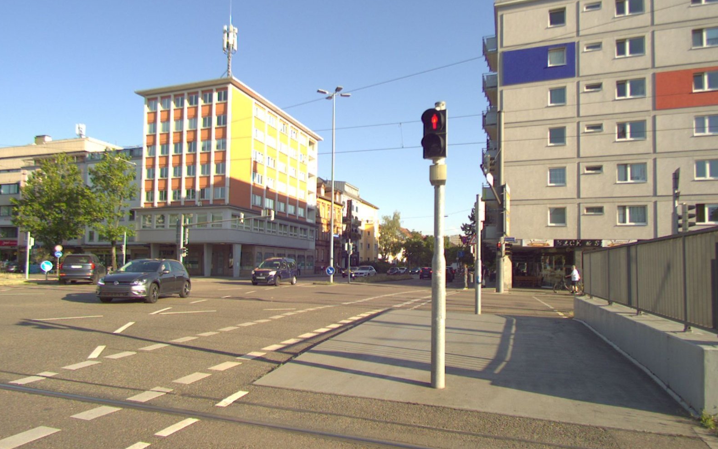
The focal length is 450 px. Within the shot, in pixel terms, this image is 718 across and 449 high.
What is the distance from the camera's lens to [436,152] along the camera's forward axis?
5.20m

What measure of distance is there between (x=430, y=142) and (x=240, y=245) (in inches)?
2001

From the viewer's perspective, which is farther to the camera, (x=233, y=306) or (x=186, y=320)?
(x=233, y=306)

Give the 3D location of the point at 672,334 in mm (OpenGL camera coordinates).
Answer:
(3762, -1295, -5684)

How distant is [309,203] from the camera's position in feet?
250

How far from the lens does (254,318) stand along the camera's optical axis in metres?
11.6

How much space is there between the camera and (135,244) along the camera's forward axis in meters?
55.1

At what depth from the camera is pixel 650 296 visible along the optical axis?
7.22 metres

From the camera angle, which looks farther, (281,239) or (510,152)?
(281,239)

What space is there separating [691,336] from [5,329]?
468 inches

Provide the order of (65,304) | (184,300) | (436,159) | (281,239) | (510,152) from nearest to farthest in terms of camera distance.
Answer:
(436,159)
(65,304)
(184,300)
(510,152)
(281,239)

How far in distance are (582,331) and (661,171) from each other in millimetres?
26894

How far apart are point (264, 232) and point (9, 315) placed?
48235 millimetres

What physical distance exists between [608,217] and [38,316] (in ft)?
107

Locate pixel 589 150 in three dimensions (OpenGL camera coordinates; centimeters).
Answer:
(1583, 494, -3258)

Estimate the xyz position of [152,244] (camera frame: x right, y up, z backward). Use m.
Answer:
(-25.41, -2.34, -54.42)

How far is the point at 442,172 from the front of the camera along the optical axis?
17.5ft

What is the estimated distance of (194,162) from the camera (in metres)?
53.9

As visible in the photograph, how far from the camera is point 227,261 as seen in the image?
5856 cm

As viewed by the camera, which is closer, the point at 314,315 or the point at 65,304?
the point at 314,315

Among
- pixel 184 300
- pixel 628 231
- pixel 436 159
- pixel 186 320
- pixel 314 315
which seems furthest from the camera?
pixel 628 231

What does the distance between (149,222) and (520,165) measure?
44.0 metres

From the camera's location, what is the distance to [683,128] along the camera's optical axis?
31.0 m
